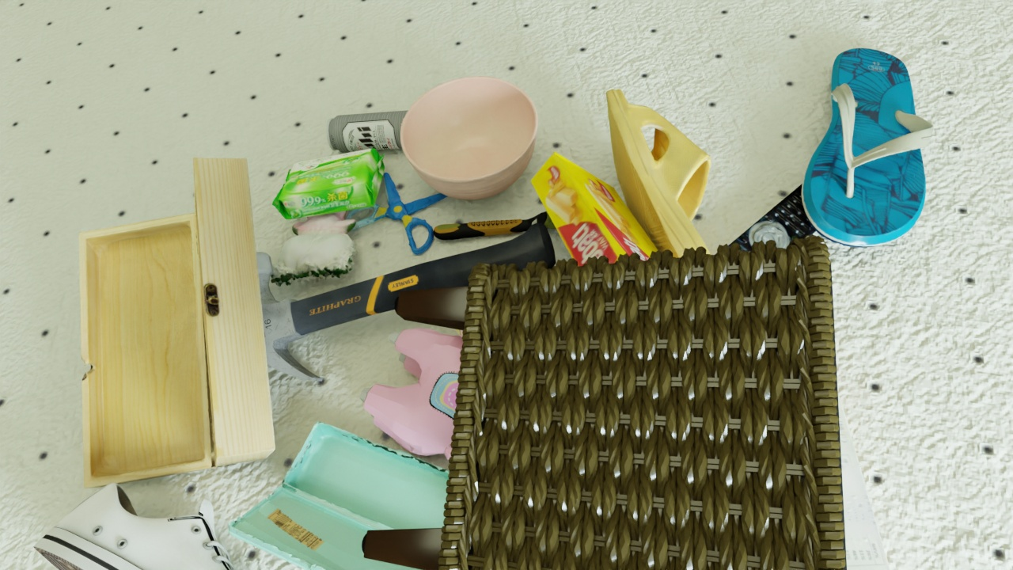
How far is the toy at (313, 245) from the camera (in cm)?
77.9
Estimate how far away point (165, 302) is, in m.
0.60
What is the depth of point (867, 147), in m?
0.71
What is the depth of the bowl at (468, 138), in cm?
80.0
